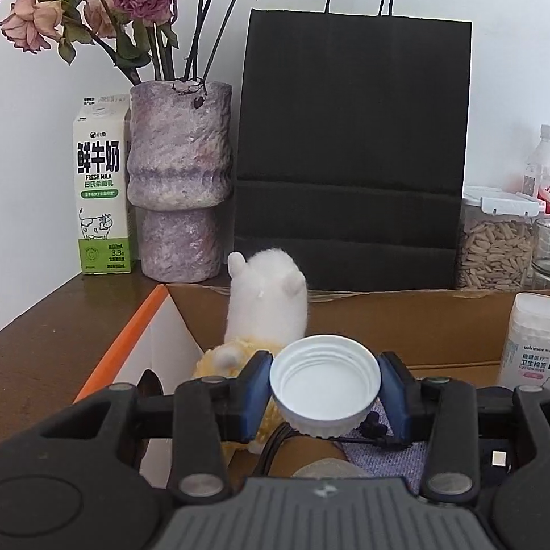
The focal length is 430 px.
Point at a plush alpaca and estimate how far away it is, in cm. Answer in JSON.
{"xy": [268, 292], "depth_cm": 24.8}
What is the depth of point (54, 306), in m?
0.402
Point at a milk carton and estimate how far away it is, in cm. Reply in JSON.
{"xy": [101, 141], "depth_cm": 45.8}
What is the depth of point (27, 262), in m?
0.600
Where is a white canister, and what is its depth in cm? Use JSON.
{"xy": [549, 331], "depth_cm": 25.1}
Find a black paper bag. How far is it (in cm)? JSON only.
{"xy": [353, 116], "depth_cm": 44.0}
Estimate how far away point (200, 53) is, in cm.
49.7
